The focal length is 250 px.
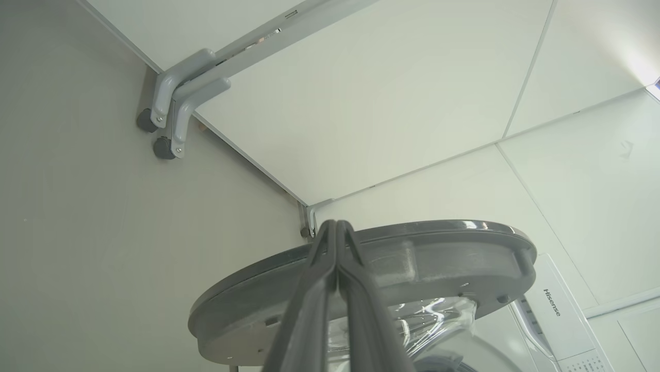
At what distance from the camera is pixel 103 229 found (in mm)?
500

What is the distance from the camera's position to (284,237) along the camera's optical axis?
4.256ft

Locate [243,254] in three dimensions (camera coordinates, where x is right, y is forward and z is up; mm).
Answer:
(-321, 923, -206)

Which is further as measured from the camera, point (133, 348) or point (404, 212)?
point (404, 212)

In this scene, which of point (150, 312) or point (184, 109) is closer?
point (150, 312)

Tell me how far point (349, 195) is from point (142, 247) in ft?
3.390

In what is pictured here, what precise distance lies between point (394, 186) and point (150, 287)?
1.133m

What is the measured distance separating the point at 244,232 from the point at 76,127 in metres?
0.585

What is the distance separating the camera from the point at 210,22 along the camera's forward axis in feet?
2.161

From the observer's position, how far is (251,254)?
96.5cm

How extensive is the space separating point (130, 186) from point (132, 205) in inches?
2.06

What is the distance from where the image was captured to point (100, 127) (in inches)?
22.86

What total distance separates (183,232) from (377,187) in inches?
38.40

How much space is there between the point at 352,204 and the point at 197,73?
94.6cm

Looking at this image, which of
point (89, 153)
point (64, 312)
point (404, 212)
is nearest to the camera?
point (64, 312)

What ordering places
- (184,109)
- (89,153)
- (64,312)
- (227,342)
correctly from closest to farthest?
(227,342), (64,312), (89,153), (184,109)

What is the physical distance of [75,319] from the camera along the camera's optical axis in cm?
39.7

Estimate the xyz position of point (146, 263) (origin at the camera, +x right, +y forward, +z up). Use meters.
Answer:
(-0.420, 0.560, -0.147)

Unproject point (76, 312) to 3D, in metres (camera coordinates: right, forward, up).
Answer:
(-0.432, 0.402, -0.193)

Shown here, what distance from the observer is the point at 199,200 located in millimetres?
820

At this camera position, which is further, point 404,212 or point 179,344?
point 404,212

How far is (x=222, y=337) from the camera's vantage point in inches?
8.89

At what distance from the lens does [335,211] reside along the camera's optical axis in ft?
4.712
